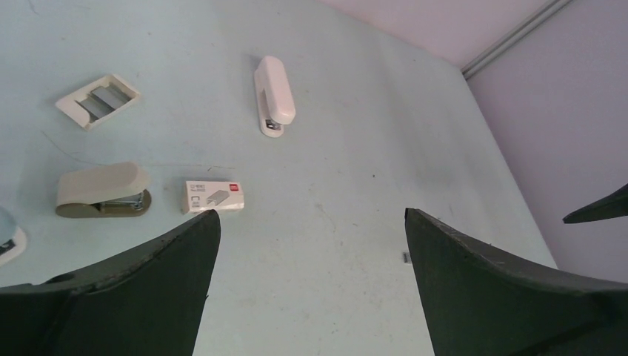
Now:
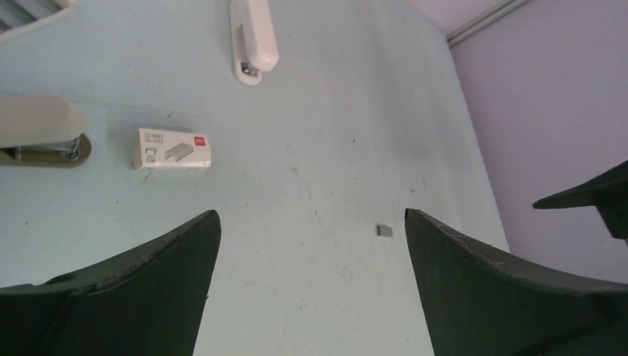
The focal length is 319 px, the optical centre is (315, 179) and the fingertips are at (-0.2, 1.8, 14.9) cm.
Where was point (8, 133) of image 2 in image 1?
[95, 191]
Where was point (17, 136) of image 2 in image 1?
[101, 193]
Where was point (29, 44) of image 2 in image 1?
[110, 127]
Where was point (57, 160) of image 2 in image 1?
[127, 211]
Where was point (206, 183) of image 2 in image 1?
[242, 222]
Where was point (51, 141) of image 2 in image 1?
[124, 196]
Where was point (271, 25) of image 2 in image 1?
[287, 86]
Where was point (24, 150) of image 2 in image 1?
[105, 205]
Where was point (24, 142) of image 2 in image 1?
[106, 198]
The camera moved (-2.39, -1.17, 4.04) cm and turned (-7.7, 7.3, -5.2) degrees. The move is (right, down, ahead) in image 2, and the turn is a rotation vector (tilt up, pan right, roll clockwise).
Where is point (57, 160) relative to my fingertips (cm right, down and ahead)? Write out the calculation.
In image 1: (127, 211)
Lens distortion: small
Corrected for the turn = (127, 211) rotated by (7.7, -7.3, 5.2) degrees = (67, 148)
Shift in y = 148 - 160 = -12 px
Pixels from centre = 148 - 179 = -31 px
Depth = (focal length × move down - pixels from centre × move ahead) / shift = (319 × (-1.17) - (-31) × 4.04) / (-12) = (-373.23 - (-125.24)) / (-12) = -247.99 / (-12) = 20.7 cm
Right of the camera ≈ -17.0 cm
Down from the camera ≈ -1.2 cm
Offset = (right, down, depth) - fingertips = (-17.0, -1.2, 20.7) - (-0.2, 1.8, 14.9) = (-16.8, -3.0, 5.8) cm
Would closing now pinch that exact spot? no
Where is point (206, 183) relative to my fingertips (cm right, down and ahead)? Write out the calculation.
In image 1: (242, 222)
Lens distortion: small
Corrected for the turn = (242, 222) rotated by (7.7, -7.3, 5.2) degrees = (197, 171)
Shift in y = 171 - 183 = -12 px
Pixels from centre = 171 - 179 = -8 px
Depth = (focal length × move down - pixels from centre × move ahead) / shift = (319 × (-1.17) - (-8) × 4.04) / (-12) = (-373.23 - (-32.32)) / (-12) = -340.91 / (-12) = 28.4 cm
Right of the camera = (x - centre x) × depth / focal length = (206 - 315) × 28.4 / 319 = -9.7 cm
Down from the camera = (y - centre y) × depth / focal length = (183 - 179) × 28.4 / 319 = 0.4 cm
Offset = (right, down, depth) - fingertips = (-9.7, 0.4, 28.4) - (-0.2, 1.8, 14.9) = (-9.5, -1.4, 13.5) cm
Would closing now pinch that exact spot? no
